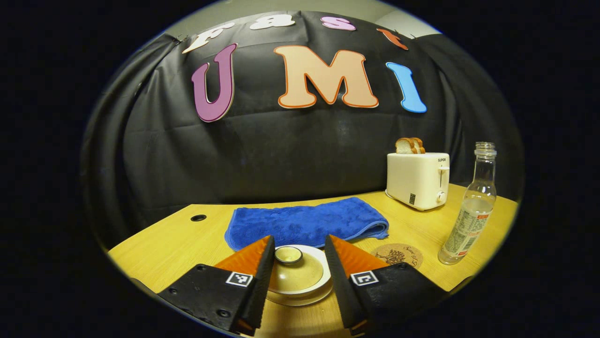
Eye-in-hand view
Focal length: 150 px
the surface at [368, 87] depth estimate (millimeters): 412
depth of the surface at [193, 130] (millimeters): 439
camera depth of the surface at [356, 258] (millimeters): 87
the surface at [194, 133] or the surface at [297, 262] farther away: surface at [194, 133]
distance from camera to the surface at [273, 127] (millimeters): 442
